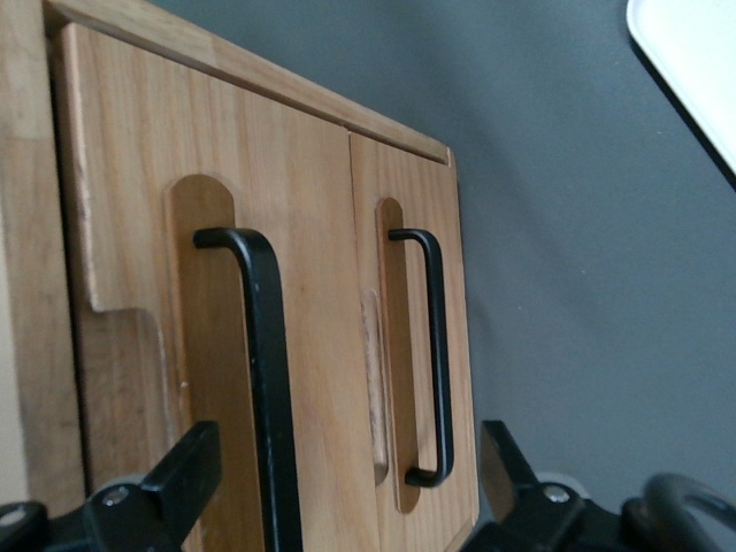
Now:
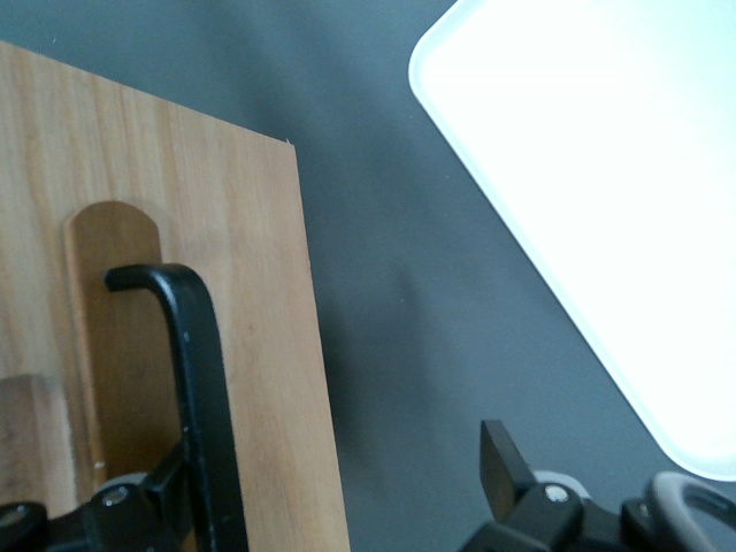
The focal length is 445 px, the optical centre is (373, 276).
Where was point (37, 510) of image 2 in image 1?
on the gripper
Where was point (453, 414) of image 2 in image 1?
[639, 401]
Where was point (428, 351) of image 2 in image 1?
[613, 329]
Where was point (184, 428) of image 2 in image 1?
on the gripper
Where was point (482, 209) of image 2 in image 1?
[707, 170]
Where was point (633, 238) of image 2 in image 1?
out of view
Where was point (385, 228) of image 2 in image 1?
[572, 189]
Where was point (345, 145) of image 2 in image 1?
[527, 94]
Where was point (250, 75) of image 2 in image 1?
[410, 16]
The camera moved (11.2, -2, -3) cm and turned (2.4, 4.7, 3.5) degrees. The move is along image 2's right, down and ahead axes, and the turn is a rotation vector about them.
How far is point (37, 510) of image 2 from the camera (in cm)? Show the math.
In image 1: it moves with the camera, so can't triangulate
Depth by eye: about 9.3 cm
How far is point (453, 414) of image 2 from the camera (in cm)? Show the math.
In image 1: (639, 401)
Lens distortion: small
With the camera's turn undone = (639, 401) rotated by (-2.4, -4.7, -3.5) degrees = (602, 400)
Parallax in x = 602 - 453 = 149 px
Pixels from centre = 602 - 373 = 229 px
Depth = (focal length * move right - pixels from centre * move ahead) / parallax = (445 * 11.2 - 229 * (-3)) / 149 = (4984 - (-687)) / 149 = 5671 / 149 = 38.1 cm
